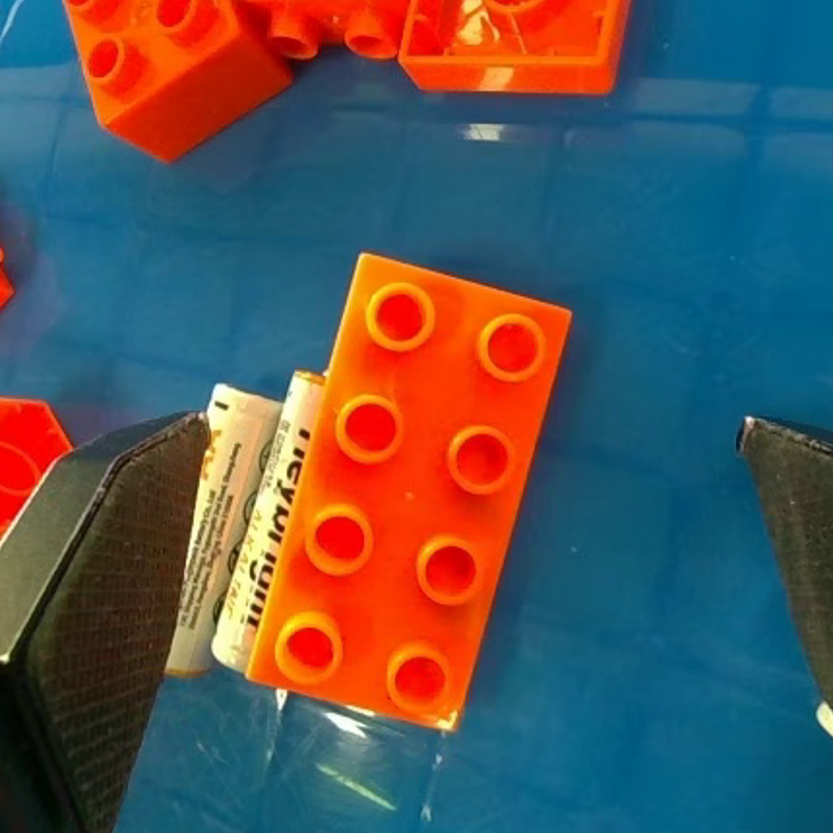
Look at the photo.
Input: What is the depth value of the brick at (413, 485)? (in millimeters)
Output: Roughly 106 millimeters from the viewpoint.
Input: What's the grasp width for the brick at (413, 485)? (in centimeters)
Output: Around 3.0 centimeters, I'd say.
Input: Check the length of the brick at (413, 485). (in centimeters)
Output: 6.1 centimeters end to end.
